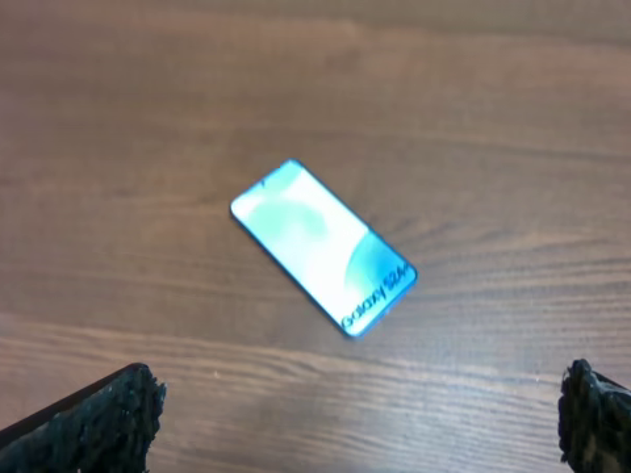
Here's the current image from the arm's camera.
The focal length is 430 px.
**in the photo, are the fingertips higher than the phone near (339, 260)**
nope

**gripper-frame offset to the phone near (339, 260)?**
left: 2.0 cm, then down: 9.5 cm, then forward: 22.8 cm

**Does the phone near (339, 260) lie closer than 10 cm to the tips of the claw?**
nope

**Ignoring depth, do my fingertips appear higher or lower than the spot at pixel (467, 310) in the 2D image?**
lower

